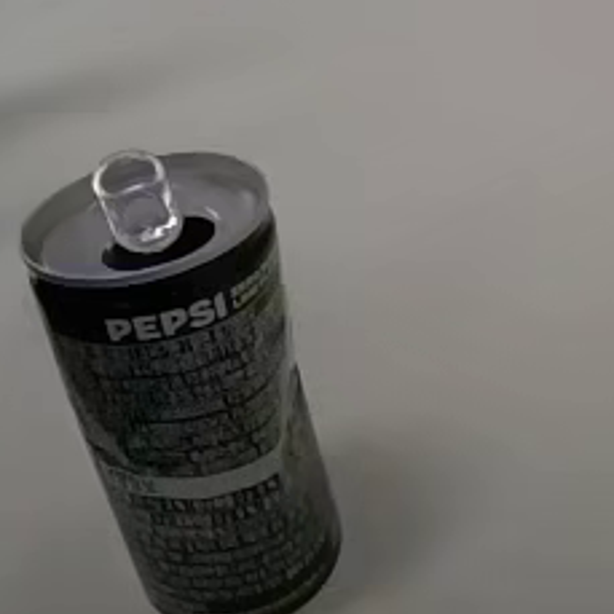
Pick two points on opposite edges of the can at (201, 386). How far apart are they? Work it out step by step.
Real span: about 4.7 cm
Endpoints: (79, 417), (295, 363)
Span in pixels = sqrt((295 - 79)^2 + (417 - 363)^2) = 223 px
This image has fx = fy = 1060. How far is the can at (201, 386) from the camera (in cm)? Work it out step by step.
Distance from the camera = focal length * real span / span in pixels = 1060 * 4.7 / 223 = 22.3 cm
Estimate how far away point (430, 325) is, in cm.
34.3
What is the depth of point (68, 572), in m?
0.276
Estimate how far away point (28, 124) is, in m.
0.560
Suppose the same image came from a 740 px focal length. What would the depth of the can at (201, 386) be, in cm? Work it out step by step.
Distance from the camera = focal length * real span / span in pixels = 740 * 4.7 / 223 = 15.6 cm
